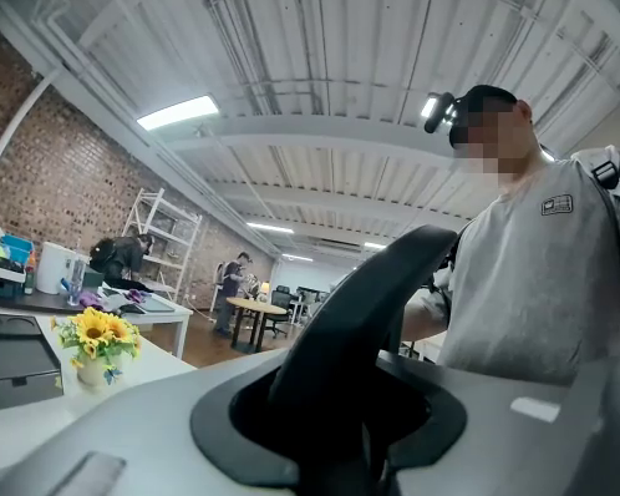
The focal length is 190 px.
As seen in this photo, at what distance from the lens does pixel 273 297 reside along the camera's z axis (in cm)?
443.6

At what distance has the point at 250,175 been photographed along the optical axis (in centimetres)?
346.9

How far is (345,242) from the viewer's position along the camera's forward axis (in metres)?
4.904

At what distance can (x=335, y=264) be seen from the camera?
16.825 feet

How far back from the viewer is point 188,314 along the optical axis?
1.240 metres

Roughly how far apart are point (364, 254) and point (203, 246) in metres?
4.092

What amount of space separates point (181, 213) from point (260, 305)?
1.989m

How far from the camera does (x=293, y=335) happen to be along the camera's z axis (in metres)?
4.342

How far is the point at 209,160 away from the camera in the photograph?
10.430 feet

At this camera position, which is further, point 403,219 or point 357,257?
point 357,257

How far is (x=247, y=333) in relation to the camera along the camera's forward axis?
3.624m

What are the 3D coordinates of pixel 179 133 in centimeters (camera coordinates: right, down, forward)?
(-189.0, -166.2, 224.3)

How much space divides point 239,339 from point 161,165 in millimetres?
3386

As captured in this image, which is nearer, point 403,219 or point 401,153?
point 401,153

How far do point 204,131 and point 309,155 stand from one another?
1409mm

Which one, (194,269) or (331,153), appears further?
(194,269)

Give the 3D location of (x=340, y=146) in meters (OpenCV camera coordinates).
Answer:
(0.316, -1.105, 1.901)

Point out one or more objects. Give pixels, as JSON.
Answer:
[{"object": "vase", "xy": [91, 375]}]
